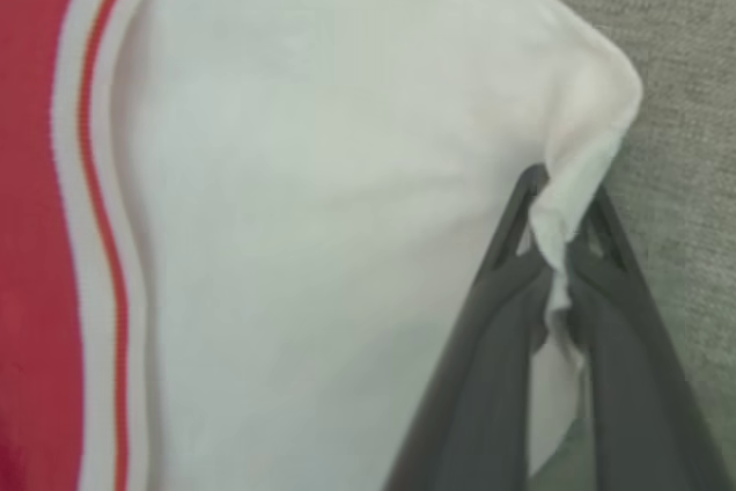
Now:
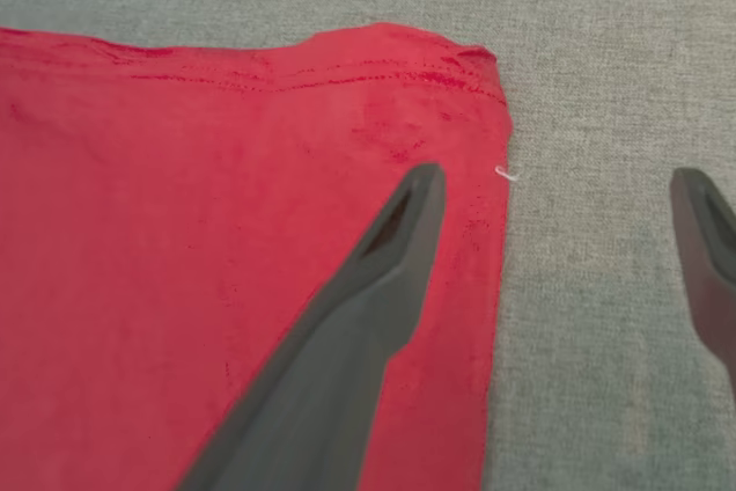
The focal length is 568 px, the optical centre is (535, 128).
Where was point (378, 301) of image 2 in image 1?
on the gripper
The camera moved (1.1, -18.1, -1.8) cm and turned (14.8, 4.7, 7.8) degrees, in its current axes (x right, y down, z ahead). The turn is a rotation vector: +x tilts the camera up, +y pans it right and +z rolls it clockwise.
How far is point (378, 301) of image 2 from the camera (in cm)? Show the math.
In image 1: it moves with the camera, so can't triangulate
Depth by eye: about 7.3 cm
